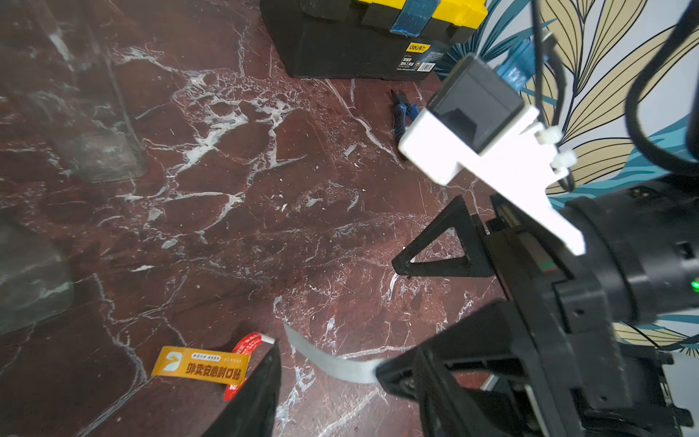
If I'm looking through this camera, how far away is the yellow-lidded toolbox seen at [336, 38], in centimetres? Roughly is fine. 35 cm
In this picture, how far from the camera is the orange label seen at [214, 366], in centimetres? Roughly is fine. 21 cm
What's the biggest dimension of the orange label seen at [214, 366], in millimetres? 71 mm
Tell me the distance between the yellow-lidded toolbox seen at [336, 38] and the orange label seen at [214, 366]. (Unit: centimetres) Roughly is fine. 39 cm
